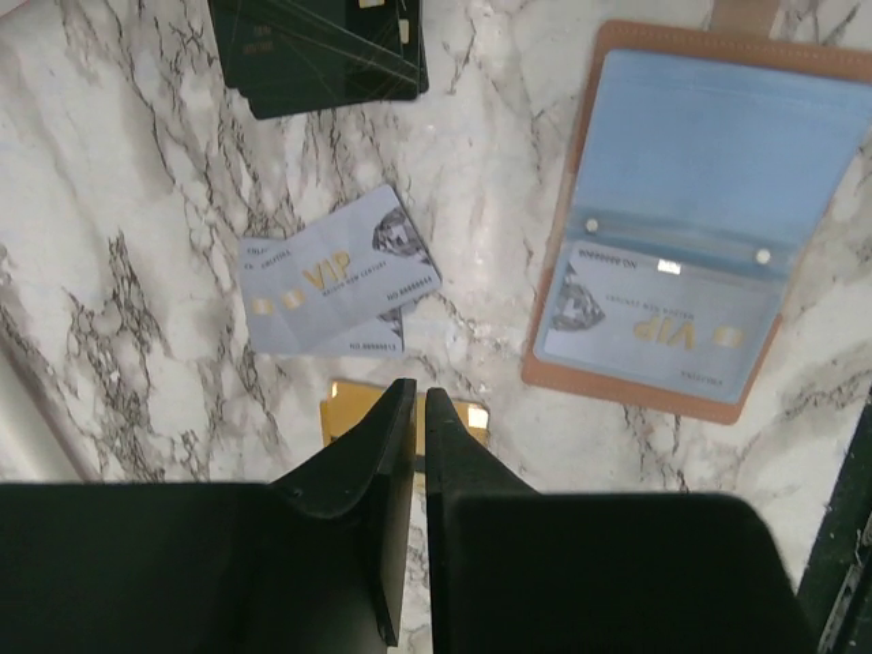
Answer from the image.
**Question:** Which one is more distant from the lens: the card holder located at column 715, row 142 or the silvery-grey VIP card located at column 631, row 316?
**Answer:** The silvery-grey VIP card.

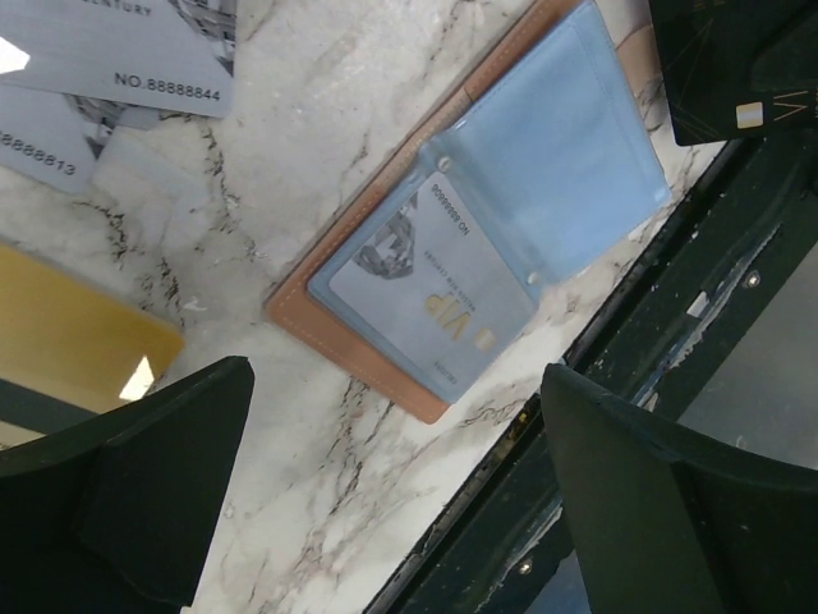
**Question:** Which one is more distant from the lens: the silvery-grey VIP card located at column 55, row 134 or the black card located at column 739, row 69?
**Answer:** The black card.

